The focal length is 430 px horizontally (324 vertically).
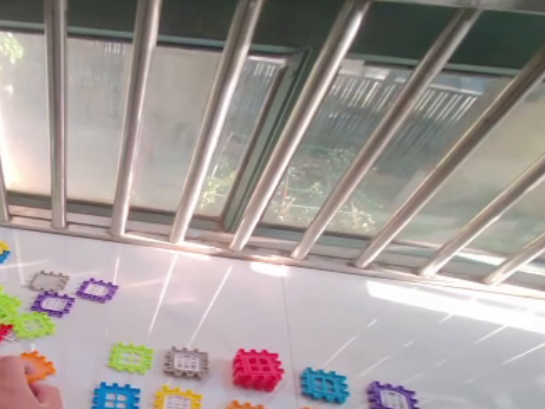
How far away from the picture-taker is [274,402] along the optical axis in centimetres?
46.4

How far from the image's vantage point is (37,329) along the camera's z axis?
454 mm

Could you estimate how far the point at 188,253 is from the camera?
0.715 metres

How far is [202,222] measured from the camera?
0.804 m

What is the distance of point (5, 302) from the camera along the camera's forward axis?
47.4 cm

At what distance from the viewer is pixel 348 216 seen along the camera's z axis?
4.394 m

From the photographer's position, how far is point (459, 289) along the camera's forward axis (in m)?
0.849

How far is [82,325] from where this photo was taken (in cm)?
80.6

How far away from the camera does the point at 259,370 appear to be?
0.476m
